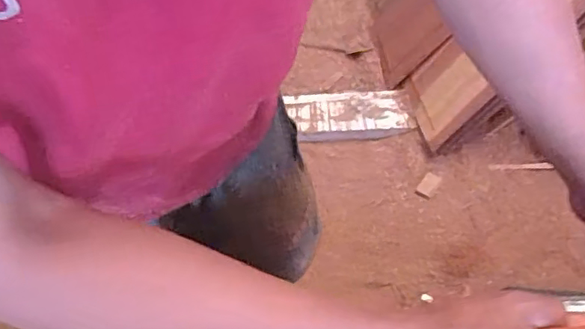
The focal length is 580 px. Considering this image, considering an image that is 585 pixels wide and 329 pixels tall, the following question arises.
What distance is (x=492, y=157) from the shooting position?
1.579 m

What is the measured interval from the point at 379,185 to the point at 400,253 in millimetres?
201

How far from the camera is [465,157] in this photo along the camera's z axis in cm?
159.6

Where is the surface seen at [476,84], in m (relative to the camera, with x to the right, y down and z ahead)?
(0.474, -0.207, 1.496)

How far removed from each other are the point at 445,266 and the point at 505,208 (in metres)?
0.243

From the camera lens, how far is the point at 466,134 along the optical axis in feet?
5.272

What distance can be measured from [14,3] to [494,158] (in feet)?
4.985

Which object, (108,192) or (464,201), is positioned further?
(464,201)

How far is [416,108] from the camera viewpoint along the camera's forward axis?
1.631 metres

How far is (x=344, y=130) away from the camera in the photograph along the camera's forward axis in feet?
5.412

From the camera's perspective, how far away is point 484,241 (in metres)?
1.474

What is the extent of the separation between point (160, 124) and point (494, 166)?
1.360 metres

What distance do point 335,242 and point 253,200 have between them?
841 mm

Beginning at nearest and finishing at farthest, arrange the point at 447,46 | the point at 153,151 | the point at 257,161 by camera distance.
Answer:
the point at 153,151, the point at 257,161, the point at 447,46

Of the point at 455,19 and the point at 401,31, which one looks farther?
the point at 401,31

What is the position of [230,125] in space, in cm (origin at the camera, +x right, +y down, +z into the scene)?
(-4.6, -2.9, 43.6)

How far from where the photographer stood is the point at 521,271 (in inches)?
55.77

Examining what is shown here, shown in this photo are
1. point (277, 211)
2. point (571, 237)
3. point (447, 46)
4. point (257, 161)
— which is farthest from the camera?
point (447, 46)

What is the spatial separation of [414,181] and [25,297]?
1.353 m

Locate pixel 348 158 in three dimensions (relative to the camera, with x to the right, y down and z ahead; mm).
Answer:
(154, -18, 1613)

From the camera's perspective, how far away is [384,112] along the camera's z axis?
5.458ft

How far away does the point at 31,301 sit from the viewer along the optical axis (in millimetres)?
286
